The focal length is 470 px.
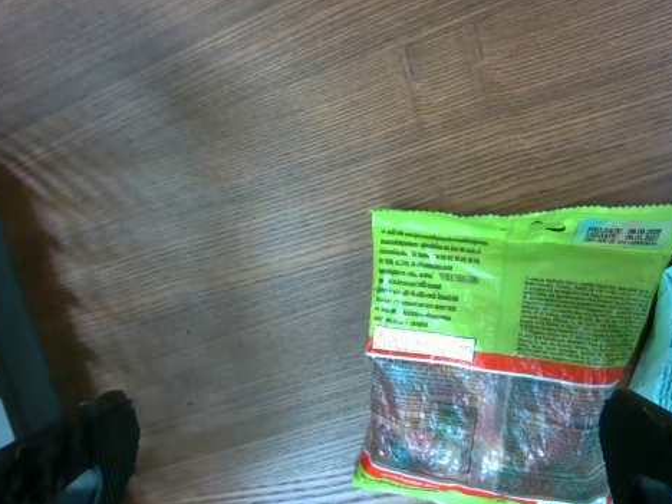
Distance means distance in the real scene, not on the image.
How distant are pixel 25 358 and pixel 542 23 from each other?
345 millimetres

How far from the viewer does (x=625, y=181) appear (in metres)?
0.223

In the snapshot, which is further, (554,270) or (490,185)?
(490,185)

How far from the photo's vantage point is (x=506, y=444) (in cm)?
22.3

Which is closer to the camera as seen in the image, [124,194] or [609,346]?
[609,346]

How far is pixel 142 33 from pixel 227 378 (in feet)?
0.666

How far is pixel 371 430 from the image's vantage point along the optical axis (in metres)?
0.246

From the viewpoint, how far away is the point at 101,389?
0.304 meters

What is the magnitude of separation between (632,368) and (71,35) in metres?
0.353

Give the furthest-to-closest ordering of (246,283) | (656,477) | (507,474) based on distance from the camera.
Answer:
(246,283)
(507,474)
(656,477)

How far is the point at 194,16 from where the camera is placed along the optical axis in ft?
0.855

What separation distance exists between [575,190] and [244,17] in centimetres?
19.7

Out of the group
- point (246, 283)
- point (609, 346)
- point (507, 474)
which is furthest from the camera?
point (246, 283)

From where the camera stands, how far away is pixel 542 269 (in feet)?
0.692

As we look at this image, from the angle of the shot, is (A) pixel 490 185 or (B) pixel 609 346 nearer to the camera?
(B) pixel 609 346

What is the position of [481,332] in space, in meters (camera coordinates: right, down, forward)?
(0.070, 0.039, 0.219)

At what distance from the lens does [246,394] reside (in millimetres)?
283

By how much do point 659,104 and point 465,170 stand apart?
3.88 inches

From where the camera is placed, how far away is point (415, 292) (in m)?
0.226

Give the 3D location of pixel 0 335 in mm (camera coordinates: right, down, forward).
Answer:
(-191, 48, 281)

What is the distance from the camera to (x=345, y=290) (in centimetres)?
26.2

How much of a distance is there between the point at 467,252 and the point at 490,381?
0.064m

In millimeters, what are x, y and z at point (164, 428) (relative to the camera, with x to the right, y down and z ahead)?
(-106, 110, 298)
